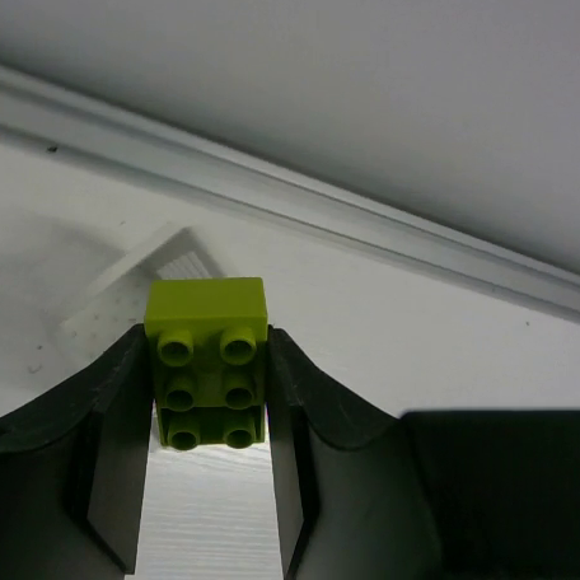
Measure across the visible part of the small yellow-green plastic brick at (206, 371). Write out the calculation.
True size ≈ 4.7 cm
Edge pixels: (204, 280), (208, 443)
Size in the image = sqrt((208 - 204)^2 + (443 - 280)^2) = 163 px
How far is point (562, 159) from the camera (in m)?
0.362
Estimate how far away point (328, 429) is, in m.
0.073
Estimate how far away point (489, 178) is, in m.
0.405
